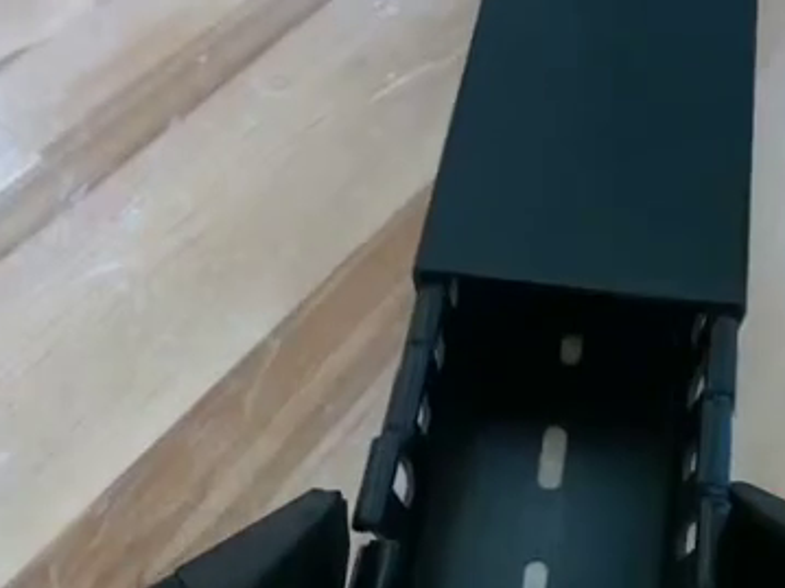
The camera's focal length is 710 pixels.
[INFO] the lid at (593, 130) sideways distance from gripper: 0.8 centimetres right.
[INFO] end effector to the lid at (593, 130) axial: 2.1 centimetres.
